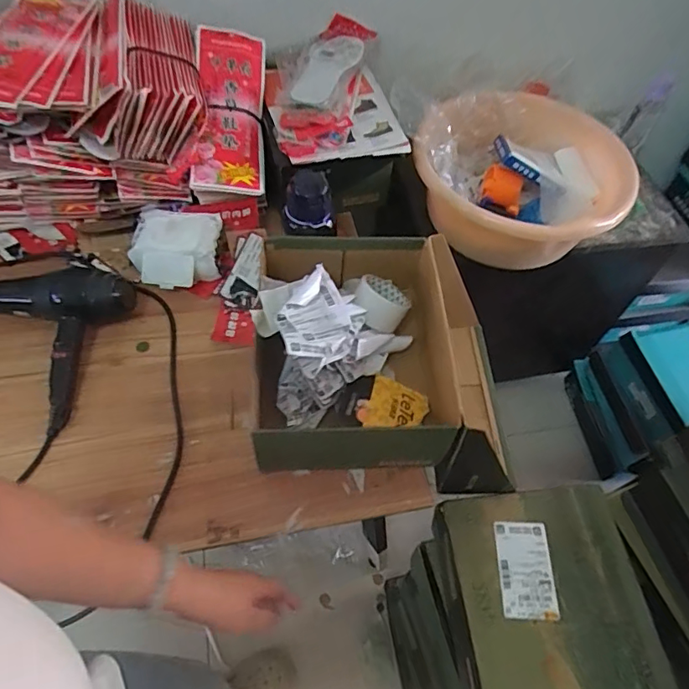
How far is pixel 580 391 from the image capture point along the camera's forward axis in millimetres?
1564

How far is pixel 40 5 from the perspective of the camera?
0.830 metres

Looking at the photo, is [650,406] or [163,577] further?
[650,406]

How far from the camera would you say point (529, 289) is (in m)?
1.115

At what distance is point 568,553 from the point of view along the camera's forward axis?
0.770m

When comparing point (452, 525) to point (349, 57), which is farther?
point (349, 57)

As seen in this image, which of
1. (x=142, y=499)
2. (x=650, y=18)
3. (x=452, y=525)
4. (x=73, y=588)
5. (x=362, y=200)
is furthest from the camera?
(x=650, y=18)

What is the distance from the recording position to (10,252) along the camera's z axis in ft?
3.048

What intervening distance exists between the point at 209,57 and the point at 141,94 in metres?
0.202

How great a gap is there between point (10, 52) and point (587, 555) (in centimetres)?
114.0

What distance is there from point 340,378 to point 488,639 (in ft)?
1.334

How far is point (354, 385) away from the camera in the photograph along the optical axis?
2.420 ft

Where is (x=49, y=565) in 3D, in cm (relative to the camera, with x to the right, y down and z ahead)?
(-23.7, 17.7, 41.8)

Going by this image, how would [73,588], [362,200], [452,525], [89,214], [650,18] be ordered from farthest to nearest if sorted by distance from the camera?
[650,18] > [362,200] > [89,214] > [452,525] > [73,588]

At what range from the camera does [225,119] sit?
0.904 m

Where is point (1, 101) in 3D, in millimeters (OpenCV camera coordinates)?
(-485, -344, 736)

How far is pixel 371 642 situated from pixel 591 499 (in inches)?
28.39

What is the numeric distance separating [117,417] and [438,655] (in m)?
0.776

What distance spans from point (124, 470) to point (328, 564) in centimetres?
77.7

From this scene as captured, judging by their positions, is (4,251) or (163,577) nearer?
(163,577)

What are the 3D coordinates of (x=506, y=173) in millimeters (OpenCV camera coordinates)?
(329, -348, 1058)

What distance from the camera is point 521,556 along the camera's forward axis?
0.763 meters

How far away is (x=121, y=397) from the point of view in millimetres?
779
